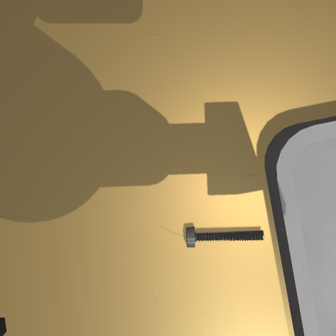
<question>Am I, at my fingertips, closer than 8 cm to the bolt at (221, 236)? Answer yes or no.</question>
<answer>no</answer>
